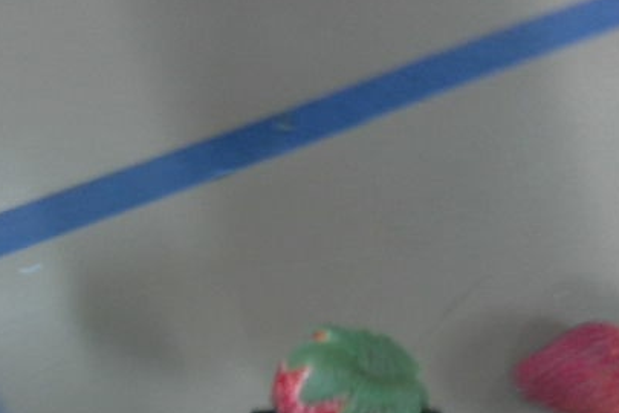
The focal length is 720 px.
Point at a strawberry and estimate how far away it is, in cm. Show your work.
Position in the image: (347, 395)
Edge pixels: (272, 402), (425, 402)
Span in pixels = 425 - 272 = 153 px
True span ≈ 3.1 cm
Depth = focal length · true span / span in pixels = 720 · 3.1 / 153 = 14.6 cm
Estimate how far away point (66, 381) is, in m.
0.171
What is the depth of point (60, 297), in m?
0.167
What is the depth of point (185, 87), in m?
0.165
